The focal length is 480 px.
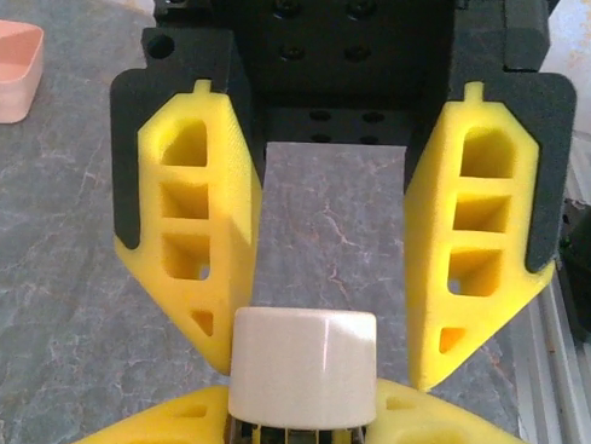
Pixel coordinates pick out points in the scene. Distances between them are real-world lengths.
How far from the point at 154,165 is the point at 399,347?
265 millimetres

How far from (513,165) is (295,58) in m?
0.059

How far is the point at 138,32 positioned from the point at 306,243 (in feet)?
1.411

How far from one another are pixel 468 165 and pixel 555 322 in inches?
12.85

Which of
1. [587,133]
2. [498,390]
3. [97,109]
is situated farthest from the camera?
[587,133]

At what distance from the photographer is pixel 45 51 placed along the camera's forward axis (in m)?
0.544

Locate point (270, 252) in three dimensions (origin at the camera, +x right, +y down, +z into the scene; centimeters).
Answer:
(-2.0, 2.4, 37.2)

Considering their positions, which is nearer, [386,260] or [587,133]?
[386,260]

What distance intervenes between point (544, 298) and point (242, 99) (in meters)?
0.366

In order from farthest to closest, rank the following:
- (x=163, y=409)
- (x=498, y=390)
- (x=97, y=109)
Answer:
(x=97, y=109) > (x=498, y=390) > (x=163, y=409)

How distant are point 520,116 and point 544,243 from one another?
0.026 metres

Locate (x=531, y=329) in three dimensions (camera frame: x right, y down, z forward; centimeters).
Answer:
(18.2, 8.3, 36.2)

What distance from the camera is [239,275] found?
111mm

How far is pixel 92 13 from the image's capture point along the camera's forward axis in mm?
654

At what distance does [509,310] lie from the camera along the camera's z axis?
0.097 metres

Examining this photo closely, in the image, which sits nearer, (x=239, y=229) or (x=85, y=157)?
(x=239, y=229)

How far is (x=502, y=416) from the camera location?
30.0 centimetres

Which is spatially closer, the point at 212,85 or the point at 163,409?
the point at 163,409

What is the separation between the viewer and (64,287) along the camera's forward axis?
30.9cm

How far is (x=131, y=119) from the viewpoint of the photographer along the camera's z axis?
101 mm

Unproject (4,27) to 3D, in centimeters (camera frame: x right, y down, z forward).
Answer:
(-29.5, -19.7, 48.0)

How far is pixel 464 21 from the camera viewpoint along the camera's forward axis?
0.096 meters

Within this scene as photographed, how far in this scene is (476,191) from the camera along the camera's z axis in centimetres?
9.5
